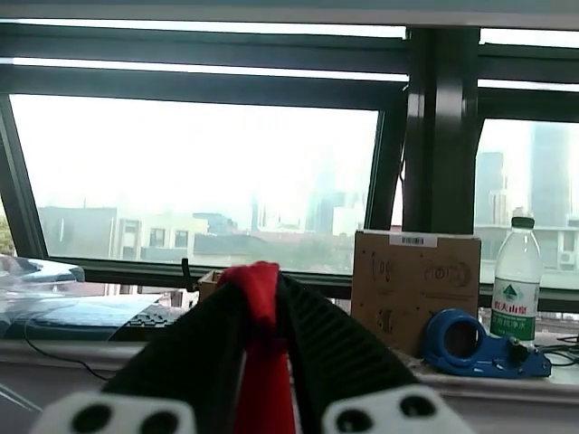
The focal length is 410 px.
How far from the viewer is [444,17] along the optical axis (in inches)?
23.58

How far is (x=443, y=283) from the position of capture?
1.978 ft

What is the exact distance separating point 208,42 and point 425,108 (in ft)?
1.485

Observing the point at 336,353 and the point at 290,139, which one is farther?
the point at 290,139

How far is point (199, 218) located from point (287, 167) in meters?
0.241

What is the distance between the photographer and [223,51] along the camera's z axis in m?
0.831

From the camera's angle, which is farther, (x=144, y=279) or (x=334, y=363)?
(x=144, y=279)

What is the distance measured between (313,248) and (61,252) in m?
0.595

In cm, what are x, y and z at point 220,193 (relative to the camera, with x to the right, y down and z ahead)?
(-18.9, -5.6, 96.9)

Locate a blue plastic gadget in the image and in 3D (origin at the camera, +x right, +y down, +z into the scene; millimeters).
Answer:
(479,345), at (252, 180, 572)

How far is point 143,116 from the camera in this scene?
95.0 centimetres

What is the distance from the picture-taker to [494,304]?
63.7 cm

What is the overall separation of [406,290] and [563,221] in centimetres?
52.6

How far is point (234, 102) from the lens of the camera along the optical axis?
2.854 feet

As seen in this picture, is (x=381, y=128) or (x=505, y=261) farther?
(x=381, y=128)

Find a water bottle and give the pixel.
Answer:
(516,276)

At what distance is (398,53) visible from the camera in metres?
0.819

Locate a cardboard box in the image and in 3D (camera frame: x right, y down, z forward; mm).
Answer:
(415,285), at (173, 102, 610)

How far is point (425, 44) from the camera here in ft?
2.505

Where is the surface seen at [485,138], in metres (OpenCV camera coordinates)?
(0.403, -0.171, 0.889)
